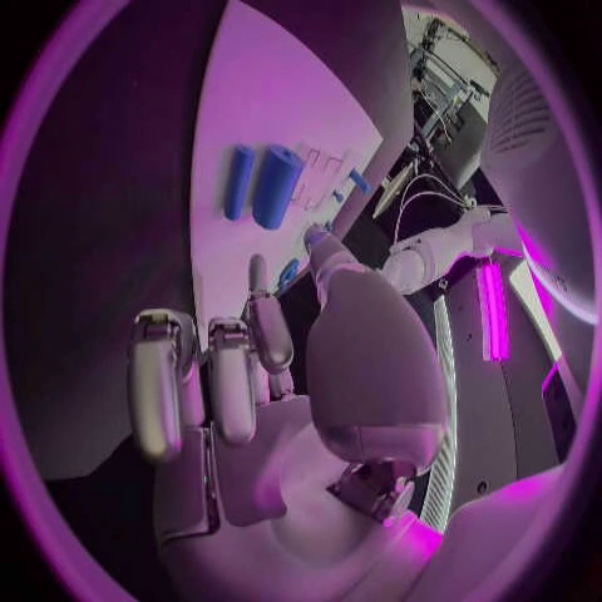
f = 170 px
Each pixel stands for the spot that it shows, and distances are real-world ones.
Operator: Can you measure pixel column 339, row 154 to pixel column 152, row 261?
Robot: 9.8 inches
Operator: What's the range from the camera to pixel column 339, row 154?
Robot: 8.1 inches
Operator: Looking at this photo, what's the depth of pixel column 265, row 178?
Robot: 4.9 inches
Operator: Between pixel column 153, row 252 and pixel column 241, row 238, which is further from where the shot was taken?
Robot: pixel column 241, row 238
